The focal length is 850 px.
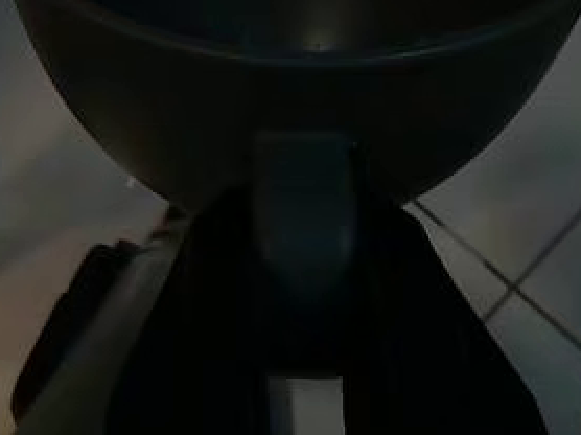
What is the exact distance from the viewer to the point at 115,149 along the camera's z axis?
0.130 meters

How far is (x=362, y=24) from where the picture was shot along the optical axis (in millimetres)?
180

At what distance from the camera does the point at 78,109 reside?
0.128 meters

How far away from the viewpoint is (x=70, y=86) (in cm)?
12.3

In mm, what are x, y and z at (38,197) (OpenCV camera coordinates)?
(-189, -15, 621)

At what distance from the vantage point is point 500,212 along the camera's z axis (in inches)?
25.58

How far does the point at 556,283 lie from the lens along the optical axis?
2.127 feet

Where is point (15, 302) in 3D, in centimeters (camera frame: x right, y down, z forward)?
(-20.7, 6.3, 62.9)

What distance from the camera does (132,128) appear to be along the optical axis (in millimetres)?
119

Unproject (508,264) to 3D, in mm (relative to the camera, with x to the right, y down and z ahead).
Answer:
(160, 32, 653)

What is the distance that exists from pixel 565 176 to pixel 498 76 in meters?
0.563

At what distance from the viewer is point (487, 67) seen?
0.105m

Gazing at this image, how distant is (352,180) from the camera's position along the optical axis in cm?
9.7
